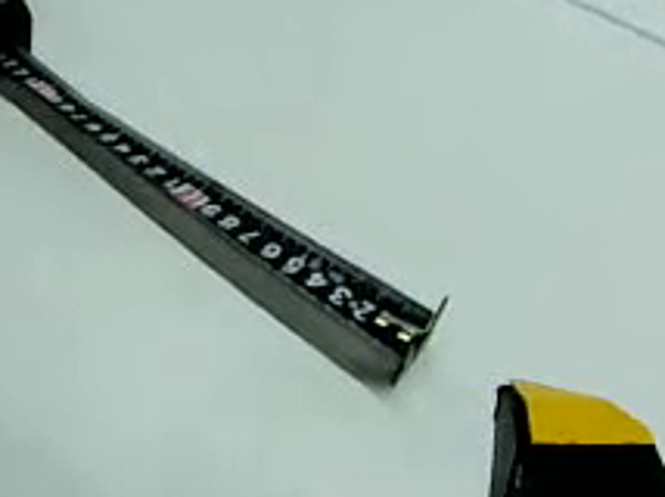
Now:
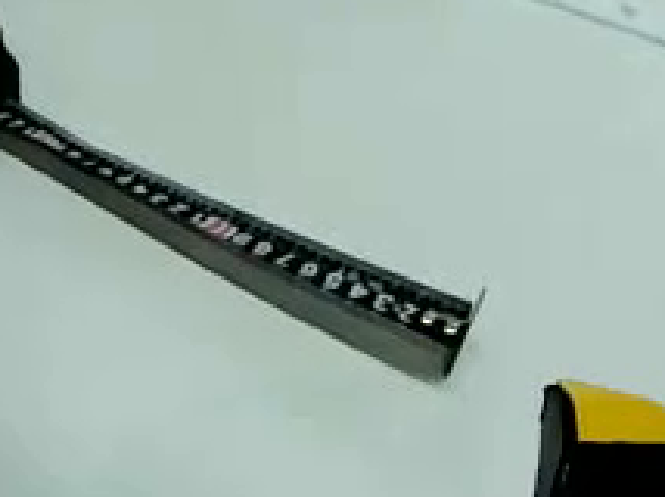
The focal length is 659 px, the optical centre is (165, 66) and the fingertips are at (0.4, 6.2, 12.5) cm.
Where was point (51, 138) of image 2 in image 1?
[50, 89]
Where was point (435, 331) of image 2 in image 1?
[388, 335]
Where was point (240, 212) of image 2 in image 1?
[215, 183]
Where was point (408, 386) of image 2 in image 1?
[355, 389]
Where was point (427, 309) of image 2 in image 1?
[384, 310]
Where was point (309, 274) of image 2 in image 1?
[270, 256]
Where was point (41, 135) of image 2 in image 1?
[42, 85]
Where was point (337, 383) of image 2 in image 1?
[279, 373]
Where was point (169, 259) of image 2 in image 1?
[141, 224]
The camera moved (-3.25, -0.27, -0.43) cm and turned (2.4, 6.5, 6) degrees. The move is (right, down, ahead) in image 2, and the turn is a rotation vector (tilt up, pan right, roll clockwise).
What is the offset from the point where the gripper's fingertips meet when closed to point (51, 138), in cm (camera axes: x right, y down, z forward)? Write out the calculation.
Same point in image 1: (50, 89)
Lens distortion: small
With the camera's turn undone = (50, 89) rotated by (-2.4, -6.5, -6) degrees = (-25, 134)
Shift in x = -25 - 51 = -76 px
Pixels from centre = -25 - 165 = -190 px
Depth = (focal length * move right - pixels from centre * move ahead) / shift = (659 * (-3.25) - (-190) * (-0.43)) / (-76) = (-2141.75 - 81.7) / (-76) = -2223.45 / (-76) = 29.3 cm
Right of the camera = (x - centre x) * depth / focal length = (51 - 165) * 29.3 / 659 = -5.1 cm
Down from the camera = (y - centre y) * depth / focal length = (138 - 66) * 29.3 / 659 = 3.2 cm
From the fingertips = (right, down, depth) - fingertips = (-5.1, 3.2, 29.3) - (0.4, 6.2, 12.5) = (-5.5, -3.0, 16.8) cm
Would the fingertips close on that exact spot? no
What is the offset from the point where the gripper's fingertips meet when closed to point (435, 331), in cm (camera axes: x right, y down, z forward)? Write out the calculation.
Same point in image 1: (388, 335)
Lens distortion: too large to triangulate
Depth by eye ≈ 19.2 cm
Right of the camera ≈ 8.9 cm
Down from the camera ≈ 8.7 cm
From the fingertips = (right, down, depth) - fingertips = (8.9, 8.7, 19.2) - (0.4, 6.2, 12.5) = (8.5, 2.5, 6.7) cm
Would the fingertips close on that exact spot? no
